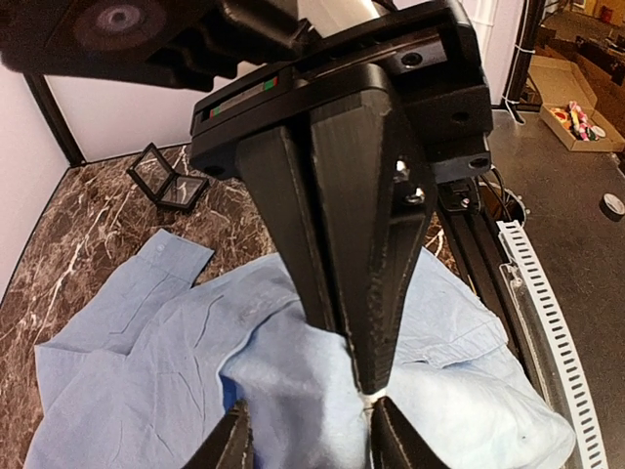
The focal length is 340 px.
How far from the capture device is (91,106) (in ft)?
1.951

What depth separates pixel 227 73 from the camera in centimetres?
6.5

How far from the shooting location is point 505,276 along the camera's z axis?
369 millimetres

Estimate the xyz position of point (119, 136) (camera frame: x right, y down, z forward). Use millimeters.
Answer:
(-422, -227, 665)

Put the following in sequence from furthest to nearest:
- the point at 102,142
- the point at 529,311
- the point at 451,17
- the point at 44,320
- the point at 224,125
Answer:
the point at 102,142, the point at 44,320, the point at 529,311, the point at 224,125, the point at 451,17

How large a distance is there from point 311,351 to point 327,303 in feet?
0.044

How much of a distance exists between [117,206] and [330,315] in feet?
1.777

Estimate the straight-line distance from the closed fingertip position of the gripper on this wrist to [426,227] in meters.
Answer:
0.074

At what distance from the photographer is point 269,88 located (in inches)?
3.67

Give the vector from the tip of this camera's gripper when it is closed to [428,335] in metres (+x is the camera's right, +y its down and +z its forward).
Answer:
(0.126, 0.049, 0.230)

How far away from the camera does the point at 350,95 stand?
77 millimetres

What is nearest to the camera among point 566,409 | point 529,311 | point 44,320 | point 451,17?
point 451,17

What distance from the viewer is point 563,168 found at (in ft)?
1.618

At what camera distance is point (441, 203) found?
45.1 cm

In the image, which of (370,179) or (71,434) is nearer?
(370,179)

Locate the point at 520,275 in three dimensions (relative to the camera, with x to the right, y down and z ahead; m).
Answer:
(0.277, 0.050, 0.367)

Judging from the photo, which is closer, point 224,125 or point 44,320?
point 224,125

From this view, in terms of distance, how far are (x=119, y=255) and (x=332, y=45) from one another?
464mm

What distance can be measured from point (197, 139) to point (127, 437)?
13.27 inches

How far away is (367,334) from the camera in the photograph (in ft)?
0.272

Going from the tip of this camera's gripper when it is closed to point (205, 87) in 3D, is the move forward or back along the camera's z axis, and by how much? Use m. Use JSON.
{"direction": "back", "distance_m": 0.024}

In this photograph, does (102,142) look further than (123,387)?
Yes

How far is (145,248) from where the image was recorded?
1.449ft

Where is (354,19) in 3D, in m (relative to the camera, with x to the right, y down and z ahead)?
(0.014, -0.061, 0.081)

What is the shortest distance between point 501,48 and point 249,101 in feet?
2.286

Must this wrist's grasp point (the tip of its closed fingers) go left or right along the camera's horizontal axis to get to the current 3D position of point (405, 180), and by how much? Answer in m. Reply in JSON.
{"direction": "right", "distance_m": 0.027}

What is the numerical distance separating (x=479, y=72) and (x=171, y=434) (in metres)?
0.368
